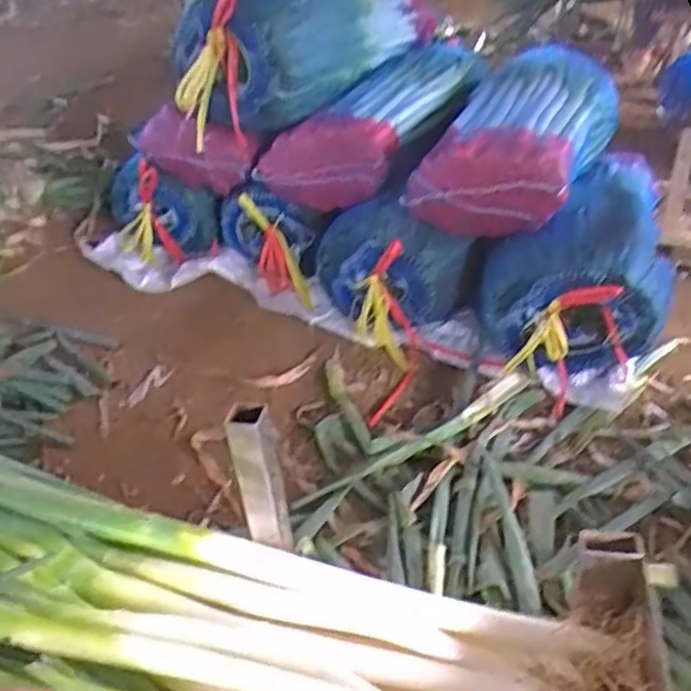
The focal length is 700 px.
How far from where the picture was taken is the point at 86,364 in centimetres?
131.4

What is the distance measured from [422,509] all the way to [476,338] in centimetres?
46.0

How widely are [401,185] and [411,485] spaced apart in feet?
2.020

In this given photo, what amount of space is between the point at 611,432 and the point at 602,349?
0.481ft

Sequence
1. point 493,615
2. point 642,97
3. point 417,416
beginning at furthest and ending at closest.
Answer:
point 642,97 > point 417,416 > point 493,615

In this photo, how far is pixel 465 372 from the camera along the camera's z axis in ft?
4.070

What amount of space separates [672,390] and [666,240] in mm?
349

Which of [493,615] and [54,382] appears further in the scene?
[54,382]

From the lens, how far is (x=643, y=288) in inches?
44.26

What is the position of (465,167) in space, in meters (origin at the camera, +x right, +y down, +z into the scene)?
(0.200, -0.296, 1.164)

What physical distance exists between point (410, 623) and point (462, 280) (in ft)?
2.802

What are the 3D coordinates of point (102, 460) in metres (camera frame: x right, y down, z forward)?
(-0.396, 0.188, 1.139)

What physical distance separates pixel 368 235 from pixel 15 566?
911 millimetres

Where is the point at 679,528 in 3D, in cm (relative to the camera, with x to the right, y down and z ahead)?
(46.6, 25.6, 97.7)

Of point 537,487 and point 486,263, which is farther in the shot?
point 486,263

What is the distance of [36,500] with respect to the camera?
1.856 ft

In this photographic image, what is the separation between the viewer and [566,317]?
1.191 m

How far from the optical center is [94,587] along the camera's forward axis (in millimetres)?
545

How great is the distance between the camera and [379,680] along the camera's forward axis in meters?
0.505

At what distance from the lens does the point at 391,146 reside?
137.0 centimetres

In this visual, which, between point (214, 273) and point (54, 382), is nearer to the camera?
point (54, 382)

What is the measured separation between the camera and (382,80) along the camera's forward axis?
1.472 meters

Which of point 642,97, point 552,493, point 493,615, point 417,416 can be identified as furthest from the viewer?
point 642,97
